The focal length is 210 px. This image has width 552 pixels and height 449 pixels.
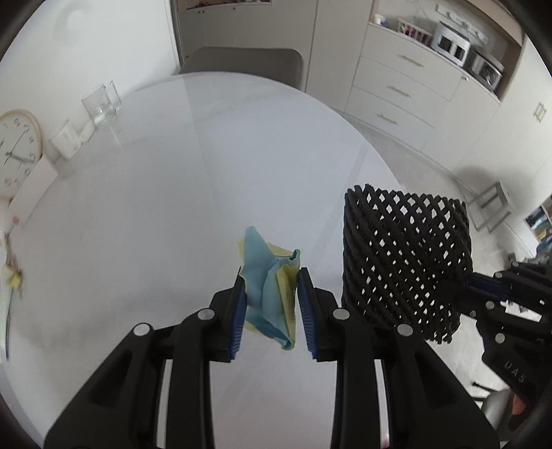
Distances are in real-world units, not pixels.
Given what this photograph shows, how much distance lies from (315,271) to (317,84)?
1.854m

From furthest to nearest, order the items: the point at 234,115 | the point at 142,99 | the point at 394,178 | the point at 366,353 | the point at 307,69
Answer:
1. the point at 307,69
2. the point at 142,99
3. the point at 234,115
4. the point at 394,178
5. the point at 366,353

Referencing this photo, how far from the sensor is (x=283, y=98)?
0.473 meters

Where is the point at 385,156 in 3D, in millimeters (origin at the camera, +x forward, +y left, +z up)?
(1492, -919, 560)

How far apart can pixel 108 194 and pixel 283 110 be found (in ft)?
1.372

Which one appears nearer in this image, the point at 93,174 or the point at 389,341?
the point at 389,341

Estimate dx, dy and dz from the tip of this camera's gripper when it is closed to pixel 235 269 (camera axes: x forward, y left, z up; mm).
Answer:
(139, 47, -22)

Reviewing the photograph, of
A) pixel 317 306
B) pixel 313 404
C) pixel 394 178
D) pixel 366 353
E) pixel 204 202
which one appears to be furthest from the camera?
pixel 394 178

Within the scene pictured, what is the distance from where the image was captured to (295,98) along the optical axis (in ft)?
1.558

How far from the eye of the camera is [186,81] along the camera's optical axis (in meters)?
0.535

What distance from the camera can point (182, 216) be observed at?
0.303m

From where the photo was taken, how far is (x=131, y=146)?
38.3 centimetres

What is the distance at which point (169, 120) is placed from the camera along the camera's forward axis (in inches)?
16.65

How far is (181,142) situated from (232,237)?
0.243 metres

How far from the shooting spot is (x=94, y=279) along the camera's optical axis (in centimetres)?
24.4

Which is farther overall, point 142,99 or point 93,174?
point 142,99

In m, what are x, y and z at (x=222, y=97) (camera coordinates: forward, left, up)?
(0.471, 0.130, 0.332)

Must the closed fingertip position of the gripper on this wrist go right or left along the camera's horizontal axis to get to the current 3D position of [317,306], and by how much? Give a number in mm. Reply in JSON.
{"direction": "right", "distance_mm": 19}

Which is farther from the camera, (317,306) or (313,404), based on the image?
(313,404)

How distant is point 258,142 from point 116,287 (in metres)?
0.352

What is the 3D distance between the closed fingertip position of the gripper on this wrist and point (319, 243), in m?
0.174

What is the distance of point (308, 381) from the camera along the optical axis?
0.205 meters

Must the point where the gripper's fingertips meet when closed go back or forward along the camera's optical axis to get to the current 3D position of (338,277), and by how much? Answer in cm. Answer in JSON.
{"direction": "forward", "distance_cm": 13.8}

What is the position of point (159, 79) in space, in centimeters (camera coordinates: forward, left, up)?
(56.4, 41.0, 53.3)

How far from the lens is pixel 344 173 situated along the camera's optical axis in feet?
1.167

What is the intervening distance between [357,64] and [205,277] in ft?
5.897

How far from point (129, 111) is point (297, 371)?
728 mm
